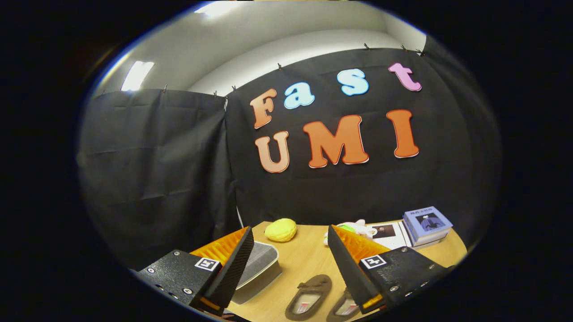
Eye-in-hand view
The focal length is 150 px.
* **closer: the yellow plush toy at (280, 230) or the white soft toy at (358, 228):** the white soft toy
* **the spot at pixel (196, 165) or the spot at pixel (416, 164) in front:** the spot at pixel (416, 164)
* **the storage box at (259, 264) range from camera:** 33cm
